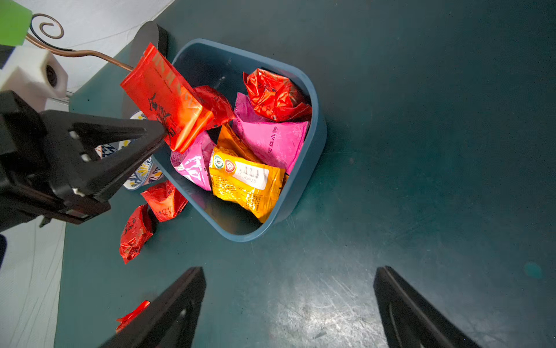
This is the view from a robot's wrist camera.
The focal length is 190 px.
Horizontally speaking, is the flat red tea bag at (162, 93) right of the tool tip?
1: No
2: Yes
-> 1
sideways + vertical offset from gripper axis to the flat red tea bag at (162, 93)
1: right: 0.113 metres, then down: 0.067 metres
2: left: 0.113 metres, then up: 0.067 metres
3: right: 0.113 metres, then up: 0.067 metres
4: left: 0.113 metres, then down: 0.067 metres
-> 2
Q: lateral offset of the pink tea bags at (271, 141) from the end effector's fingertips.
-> Left: 0.010 metres
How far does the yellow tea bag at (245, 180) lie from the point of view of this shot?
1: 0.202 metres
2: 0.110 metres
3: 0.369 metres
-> 1
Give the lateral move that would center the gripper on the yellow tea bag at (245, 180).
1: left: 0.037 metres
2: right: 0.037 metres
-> 1
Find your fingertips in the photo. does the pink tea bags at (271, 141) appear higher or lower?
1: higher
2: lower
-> 1
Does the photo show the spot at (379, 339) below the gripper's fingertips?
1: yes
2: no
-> 1
